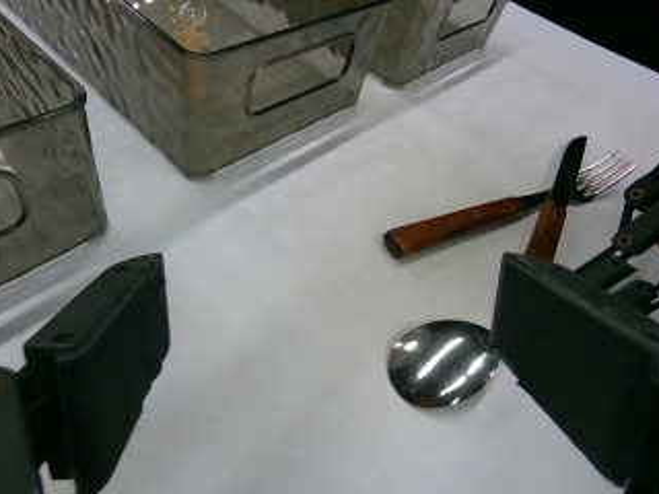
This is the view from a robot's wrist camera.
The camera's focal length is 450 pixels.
Operator: what is distance between the surface at 71,326 and the surface at 540,373
Robot: around 8.2 cm
Operator: what is distance between the surface at 398,439 and the surface at 75,404
Robot: around 15.2 cm
Operator: what is distance between the surface at 538,385 and the surface at 367,420
Robot: around 11.4 cm
Operator: Less than 10 cm from the camera: is that where the surface at 538,385 is? (yes/no)
Robot: yes
Operator: What's the camera's distance to the surface at 398,439?
Robot: around 18.6 cm
Operator: closer one? the surface at 71,326 / the surface at 367,420
Robot: the surface at 71,326
Operator: Check if the surface at 75,404 is closer to camera than the surface at 540,373. (yes/no)
Robot: yes
